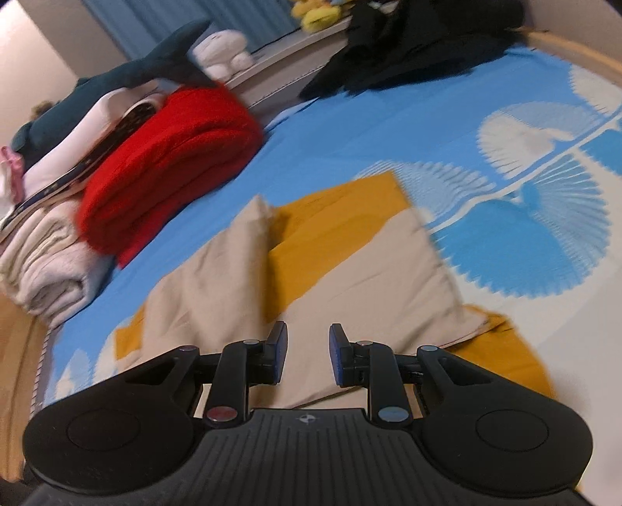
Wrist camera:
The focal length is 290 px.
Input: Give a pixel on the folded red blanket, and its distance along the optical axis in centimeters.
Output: (166, 163), 62.9 centimetres
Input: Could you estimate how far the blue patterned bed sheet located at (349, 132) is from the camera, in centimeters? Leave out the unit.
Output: 58.3
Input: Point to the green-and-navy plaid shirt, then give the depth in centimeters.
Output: not in view
